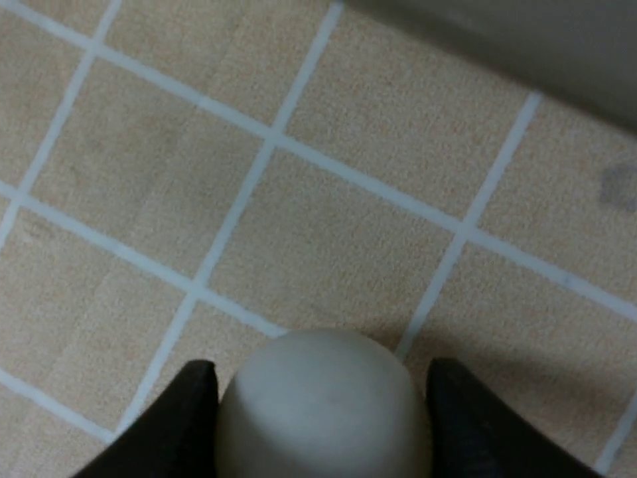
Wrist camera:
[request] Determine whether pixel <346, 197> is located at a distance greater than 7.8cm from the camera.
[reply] Yes
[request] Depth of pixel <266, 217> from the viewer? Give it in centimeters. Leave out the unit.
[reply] 13.7
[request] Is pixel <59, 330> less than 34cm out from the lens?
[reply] Yes
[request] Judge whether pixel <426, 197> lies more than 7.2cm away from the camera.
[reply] Yes
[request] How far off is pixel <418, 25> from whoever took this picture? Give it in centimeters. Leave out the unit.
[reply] 13.5
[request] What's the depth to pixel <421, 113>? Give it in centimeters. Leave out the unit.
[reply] 13.5
